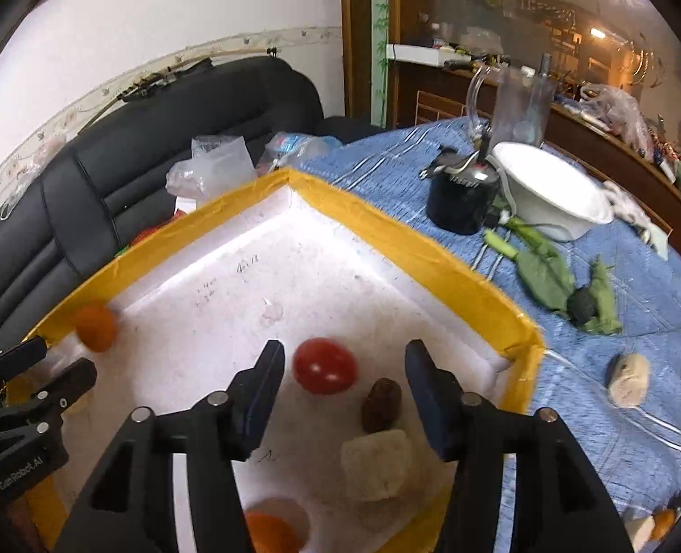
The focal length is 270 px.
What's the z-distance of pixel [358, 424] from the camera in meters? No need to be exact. 0.13
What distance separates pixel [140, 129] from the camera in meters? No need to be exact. 0.57
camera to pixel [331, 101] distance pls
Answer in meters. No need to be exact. 1.19
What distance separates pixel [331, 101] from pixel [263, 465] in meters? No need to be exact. 1.46
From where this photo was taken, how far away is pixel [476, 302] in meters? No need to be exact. 0.14
